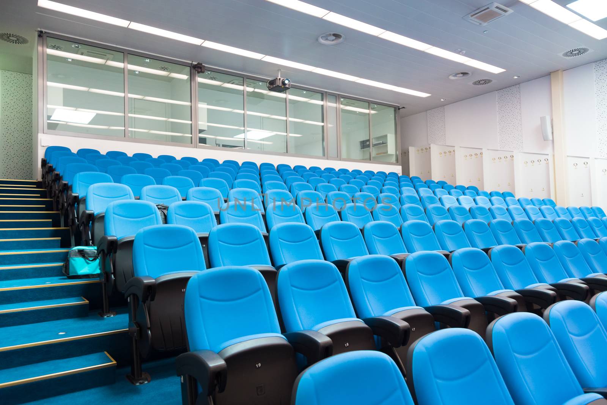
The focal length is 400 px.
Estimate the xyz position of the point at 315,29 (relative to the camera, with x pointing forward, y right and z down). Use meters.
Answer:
(6.02, 0.17, -2.59)

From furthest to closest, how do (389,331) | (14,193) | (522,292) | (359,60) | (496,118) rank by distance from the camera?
1. (496,118)
2. (359,60)
3. (14,193)
4. (522,292)
5. (389,331)

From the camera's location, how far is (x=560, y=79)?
7.93 meters

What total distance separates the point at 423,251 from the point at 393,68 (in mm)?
6165

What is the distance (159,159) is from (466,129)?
7.42 m

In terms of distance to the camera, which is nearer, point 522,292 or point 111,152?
point 522,292

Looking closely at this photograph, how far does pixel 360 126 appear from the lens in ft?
32.0

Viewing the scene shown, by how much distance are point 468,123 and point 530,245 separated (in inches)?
296

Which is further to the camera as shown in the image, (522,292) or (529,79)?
(529,79)

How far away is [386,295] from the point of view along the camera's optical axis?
1974 millimetres

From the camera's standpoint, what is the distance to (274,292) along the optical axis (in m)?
2.06

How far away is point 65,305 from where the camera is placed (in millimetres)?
2250

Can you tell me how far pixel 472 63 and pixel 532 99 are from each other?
2.01m

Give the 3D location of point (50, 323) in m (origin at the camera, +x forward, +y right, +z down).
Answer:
(2.17, -1.37, 0.65)

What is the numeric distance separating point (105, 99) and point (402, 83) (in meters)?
5.77

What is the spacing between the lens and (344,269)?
93.0 inches

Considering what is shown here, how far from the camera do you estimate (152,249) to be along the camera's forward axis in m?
2.02

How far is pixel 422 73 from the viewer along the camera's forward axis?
7.95 metres

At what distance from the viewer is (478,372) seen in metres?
1.15

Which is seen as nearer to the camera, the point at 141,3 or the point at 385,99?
the point at 141,3

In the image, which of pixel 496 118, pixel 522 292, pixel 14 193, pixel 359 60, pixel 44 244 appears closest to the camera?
pixel 522 292

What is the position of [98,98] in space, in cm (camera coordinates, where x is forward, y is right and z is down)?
(642, -329, -167)

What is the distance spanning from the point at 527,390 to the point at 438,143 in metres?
9.86
